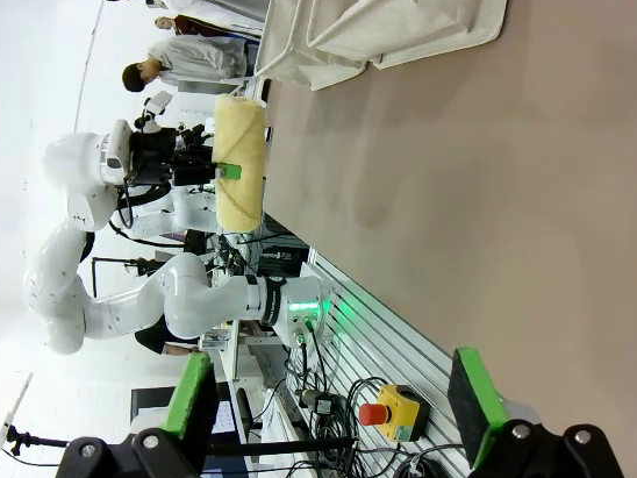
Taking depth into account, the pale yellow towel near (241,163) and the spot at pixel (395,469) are 59.9 cm apart.
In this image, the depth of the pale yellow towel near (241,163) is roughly 63.5 cm.
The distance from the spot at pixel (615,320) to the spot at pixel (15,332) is 593.3 cm.
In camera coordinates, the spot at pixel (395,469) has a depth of 69.1 cm.
